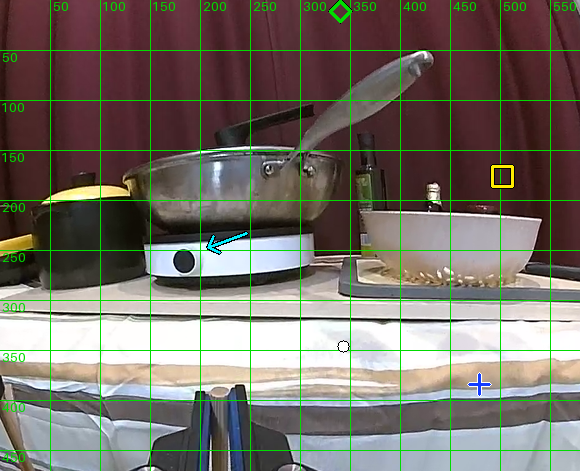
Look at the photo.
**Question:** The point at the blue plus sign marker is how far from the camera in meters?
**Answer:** It's roughly 0.275 metres from the lens.

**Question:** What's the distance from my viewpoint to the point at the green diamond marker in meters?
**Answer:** Maybe 0.783 metres.

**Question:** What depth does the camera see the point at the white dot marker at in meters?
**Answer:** 0.332 metres from the camera.

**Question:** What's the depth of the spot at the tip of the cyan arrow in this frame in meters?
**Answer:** Estimated at 0.446 metres.

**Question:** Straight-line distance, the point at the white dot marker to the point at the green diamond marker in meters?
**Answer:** About 0.787 metres apart.

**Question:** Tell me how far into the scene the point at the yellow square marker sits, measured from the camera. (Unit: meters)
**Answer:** Estimated at 0.764 metres.

